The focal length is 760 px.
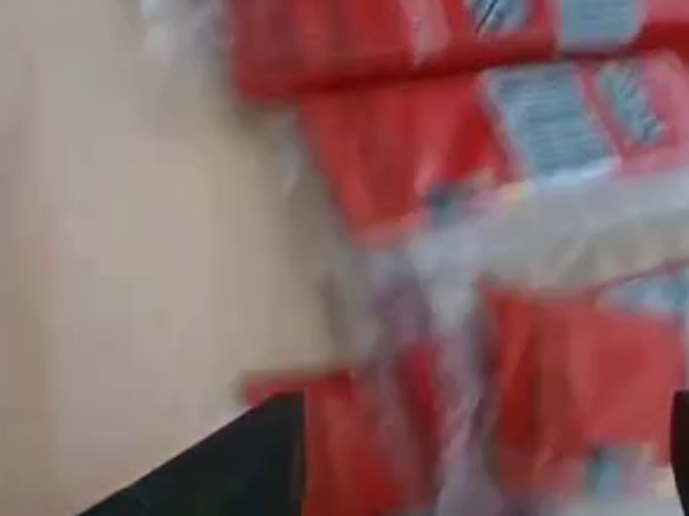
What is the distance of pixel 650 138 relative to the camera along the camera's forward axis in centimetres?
20.5

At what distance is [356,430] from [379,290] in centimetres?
3.0

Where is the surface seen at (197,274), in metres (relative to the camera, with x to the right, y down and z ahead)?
(-0.033, 0.004, 0.175)

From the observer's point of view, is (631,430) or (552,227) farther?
(552,227)

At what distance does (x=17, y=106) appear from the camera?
176 mm

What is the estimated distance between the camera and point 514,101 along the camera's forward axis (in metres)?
0.194

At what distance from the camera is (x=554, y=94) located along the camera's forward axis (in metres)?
0.199

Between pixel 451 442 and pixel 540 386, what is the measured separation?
0.022 meters

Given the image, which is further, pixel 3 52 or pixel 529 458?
pixel 3 52

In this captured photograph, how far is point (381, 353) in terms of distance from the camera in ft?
0.518

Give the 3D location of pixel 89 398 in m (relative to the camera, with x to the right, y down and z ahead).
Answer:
(-0.052, 0.029, 0.161)

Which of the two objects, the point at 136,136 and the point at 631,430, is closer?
the point at 631,430

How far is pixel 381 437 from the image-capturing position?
0.506 feet

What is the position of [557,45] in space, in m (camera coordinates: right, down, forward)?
(0.057, -0.057, 0.199)

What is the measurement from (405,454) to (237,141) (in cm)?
8.5

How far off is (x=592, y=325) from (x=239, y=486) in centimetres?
9.8

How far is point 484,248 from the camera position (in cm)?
17.4

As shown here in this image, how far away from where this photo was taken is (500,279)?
0.561ft

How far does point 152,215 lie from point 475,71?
8.8cm

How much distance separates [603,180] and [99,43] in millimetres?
129

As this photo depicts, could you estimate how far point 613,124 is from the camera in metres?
0.202
